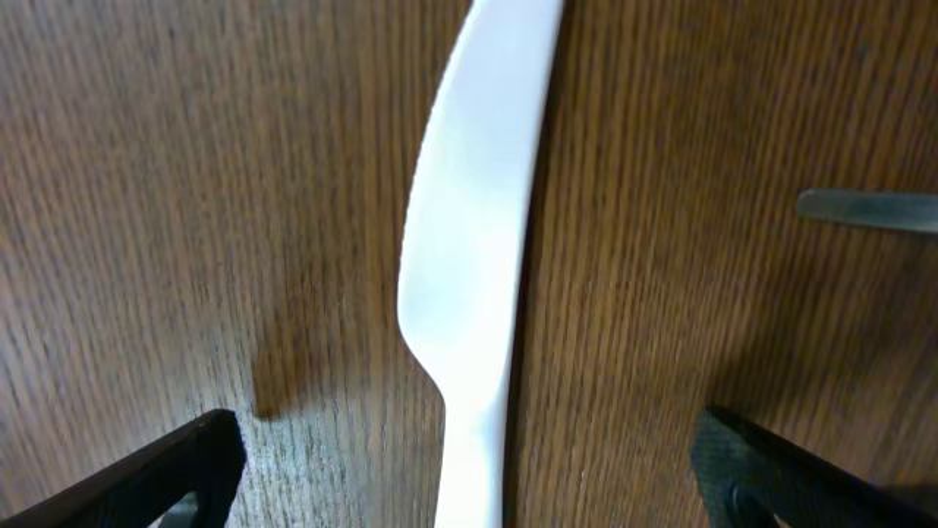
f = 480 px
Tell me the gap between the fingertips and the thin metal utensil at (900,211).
9.0 centimetres.
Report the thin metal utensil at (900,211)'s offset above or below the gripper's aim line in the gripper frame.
4.4 centimetres up.
